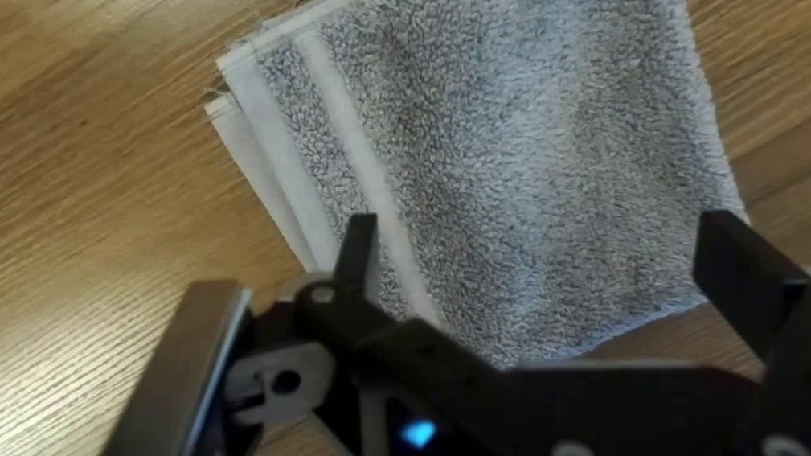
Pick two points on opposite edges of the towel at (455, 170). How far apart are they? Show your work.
Real size ~ 16.6 cm
Edge pixels: (304, 235), (699, 66)
Size in pixels = sqrt((699 - 304)**2 + (235 - 66)**2) = 430 px
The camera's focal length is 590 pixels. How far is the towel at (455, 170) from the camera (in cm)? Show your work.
Distance = focal length * real size / size in pixels = 590 * 16.6 / 430 = 22.8 cm
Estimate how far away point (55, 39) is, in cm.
22.4
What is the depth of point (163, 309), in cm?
25.6
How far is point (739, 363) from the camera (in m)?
0.268
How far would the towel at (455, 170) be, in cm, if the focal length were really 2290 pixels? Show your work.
Distance = focal length * real size / size in pixels = 2290 * 16.6 / 430 = 88.4 cm
